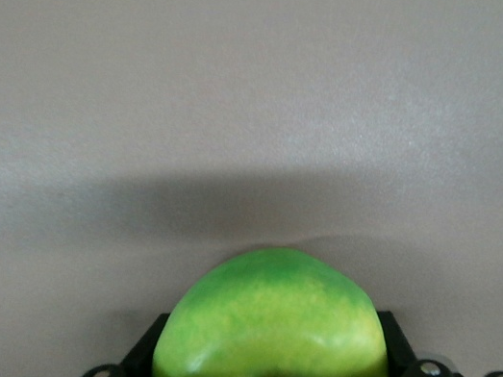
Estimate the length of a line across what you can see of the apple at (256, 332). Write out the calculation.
Physical size ≈ 7.0 cm
Endpoints: (163, 332), (382, 332)
Size in pixels = 382 - 163 = 219 px
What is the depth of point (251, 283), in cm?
11.6
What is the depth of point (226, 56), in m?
0.160
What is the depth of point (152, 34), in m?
0.160
